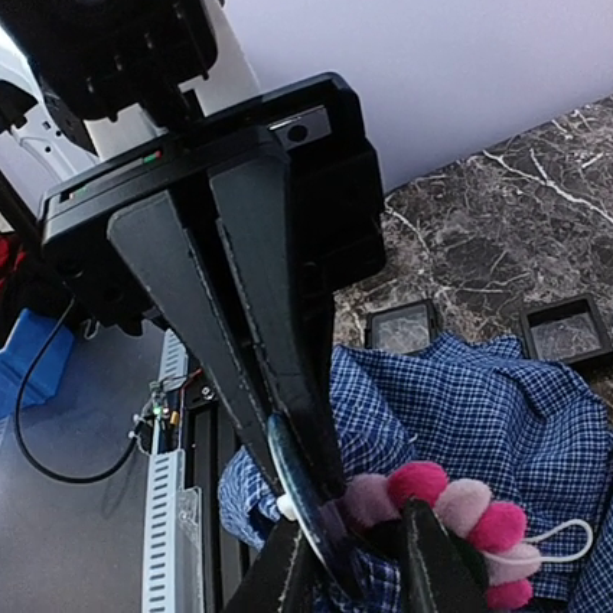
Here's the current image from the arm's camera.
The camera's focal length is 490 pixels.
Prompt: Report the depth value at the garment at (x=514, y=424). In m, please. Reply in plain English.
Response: Maybe 0.302 m.

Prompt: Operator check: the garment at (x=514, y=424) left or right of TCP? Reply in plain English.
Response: Right, I think.

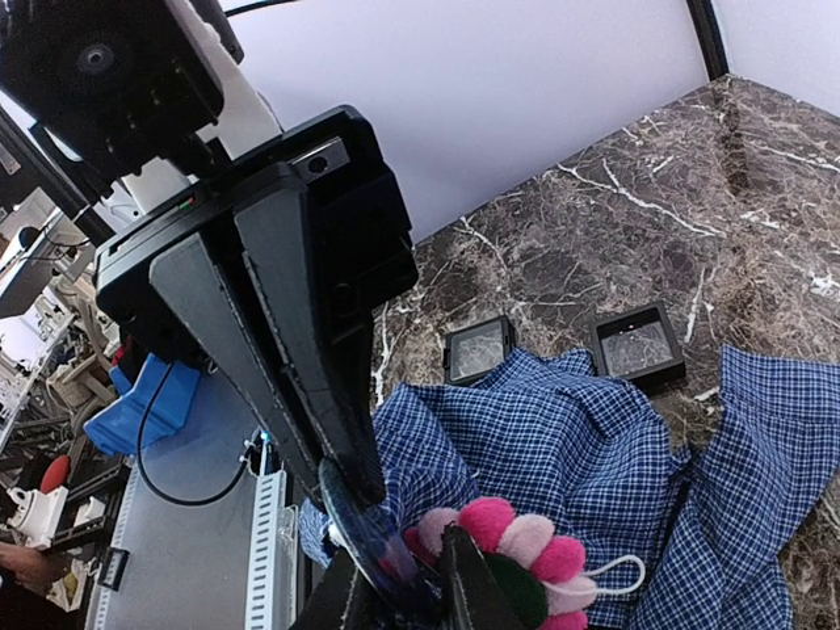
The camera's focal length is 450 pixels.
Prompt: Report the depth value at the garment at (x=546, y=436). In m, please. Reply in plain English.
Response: Maybe 0.258 m.

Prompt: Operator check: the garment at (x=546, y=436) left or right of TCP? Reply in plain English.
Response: Right, I think.

